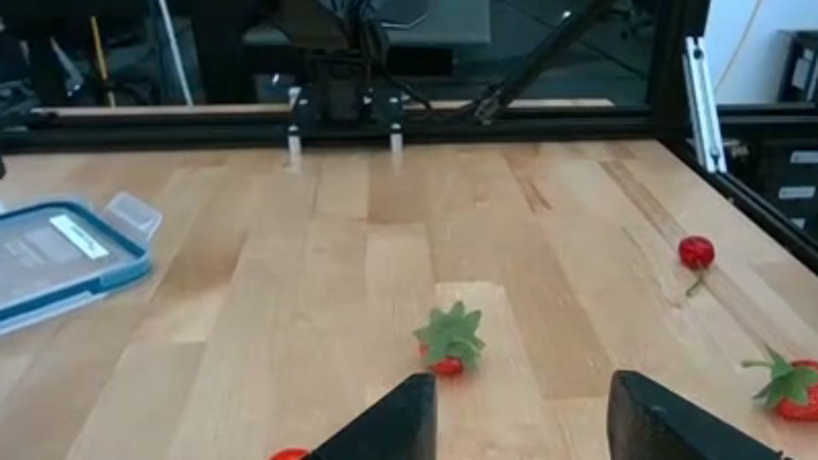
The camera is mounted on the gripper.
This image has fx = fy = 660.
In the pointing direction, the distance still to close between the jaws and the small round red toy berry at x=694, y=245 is 371 mm.
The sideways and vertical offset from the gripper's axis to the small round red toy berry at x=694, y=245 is 158 mm to the right and 77 mm down.
